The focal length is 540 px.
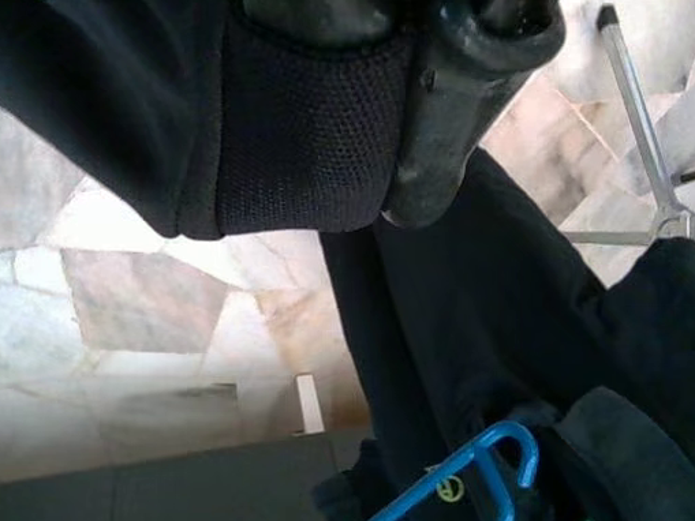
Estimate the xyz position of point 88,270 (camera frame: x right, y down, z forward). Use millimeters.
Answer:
(-458, 18, 967)

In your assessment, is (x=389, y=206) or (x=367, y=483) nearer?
(x=389, y=206)

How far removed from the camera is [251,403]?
1310mm

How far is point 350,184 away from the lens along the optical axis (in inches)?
3.03

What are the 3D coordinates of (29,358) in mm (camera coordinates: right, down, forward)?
(-613, 188, 1057)

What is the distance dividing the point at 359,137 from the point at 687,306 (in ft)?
1.407

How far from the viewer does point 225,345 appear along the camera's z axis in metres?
1.165

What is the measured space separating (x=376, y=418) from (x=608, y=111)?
30.39 inches

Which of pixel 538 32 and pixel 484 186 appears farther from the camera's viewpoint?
pixel 484 186

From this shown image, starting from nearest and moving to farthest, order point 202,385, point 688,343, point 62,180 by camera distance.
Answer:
point 688,343
point 62,180
point 202,385

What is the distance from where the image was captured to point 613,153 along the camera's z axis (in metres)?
1.071

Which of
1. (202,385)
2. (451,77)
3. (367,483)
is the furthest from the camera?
(202,385)

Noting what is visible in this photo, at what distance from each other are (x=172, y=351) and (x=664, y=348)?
3.147ft

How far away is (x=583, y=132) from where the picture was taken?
102.0 centimetres

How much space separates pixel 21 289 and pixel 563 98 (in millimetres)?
1020

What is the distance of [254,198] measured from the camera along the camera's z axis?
3.24 inches

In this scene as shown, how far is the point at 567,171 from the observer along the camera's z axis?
1.072 m

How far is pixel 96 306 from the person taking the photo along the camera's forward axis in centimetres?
102.0

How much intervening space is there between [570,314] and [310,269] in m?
0.680

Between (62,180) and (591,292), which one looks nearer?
(591,292)

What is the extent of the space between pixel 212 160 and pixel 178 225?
2.1 centimetres

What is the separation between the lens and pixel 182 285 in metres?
1.035

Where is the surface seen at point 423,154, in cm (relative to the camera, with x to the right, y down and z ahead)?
(1.1, -1.5, 7.6)
